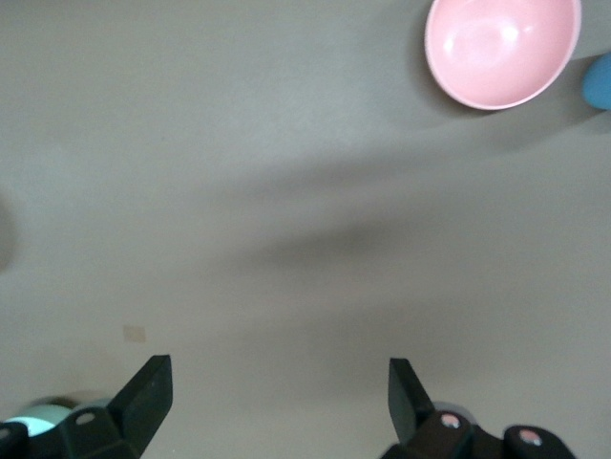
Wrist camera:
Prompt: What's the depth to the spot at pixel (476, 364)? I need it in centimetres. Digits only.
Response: 47.9

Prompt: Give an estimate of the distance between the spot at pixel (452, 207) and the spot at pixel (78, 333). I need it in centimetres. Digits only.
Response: 51.4

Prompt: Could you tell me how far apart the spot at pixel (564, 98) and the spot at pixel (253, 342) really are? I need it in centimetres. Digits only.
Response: 46.5

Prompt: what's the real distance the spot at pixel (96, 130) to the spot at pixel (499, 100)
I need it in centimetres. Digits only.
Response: 44.6

